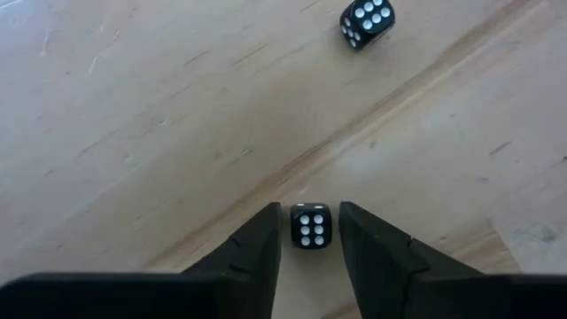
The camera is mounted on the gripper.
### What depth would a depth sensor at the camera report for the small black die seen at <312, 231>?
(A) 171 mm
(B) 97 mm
(B) 97 mm

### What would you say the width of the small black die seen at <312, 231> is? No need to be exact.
13 mm

